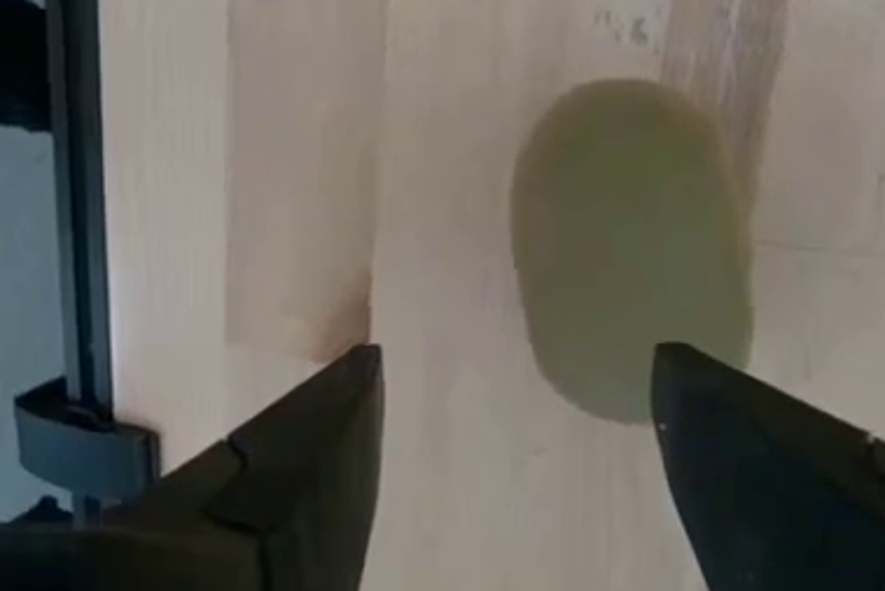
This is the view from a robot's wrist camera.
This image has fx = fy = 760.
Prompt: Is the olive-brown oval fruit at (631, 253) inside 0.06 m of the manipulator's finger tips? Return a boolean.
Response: true

